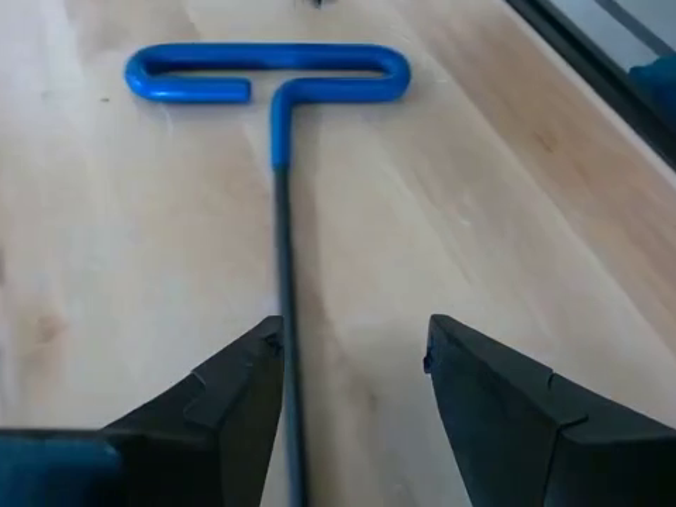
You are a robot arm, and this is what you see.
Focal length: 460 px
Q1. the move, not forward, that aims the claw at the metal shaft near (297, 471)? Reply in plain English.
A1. Move the gripper 1.6 cm left and 3.0 cm down.

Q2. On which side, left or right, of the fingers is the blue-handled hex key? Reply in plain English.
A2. My answer: left.

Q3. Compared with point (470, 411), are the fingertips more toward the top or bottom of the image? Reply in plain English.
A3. The fingertips are nearer the top of the image than point (470, 411).

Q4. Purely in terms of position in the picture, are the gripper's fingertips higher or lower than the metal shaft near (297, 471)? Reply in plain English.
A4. The gripper's fingertips are higher in the picture.

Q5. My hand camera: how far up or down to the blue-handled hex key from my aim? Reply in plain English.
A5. 6.6 cm up in the wrist view.

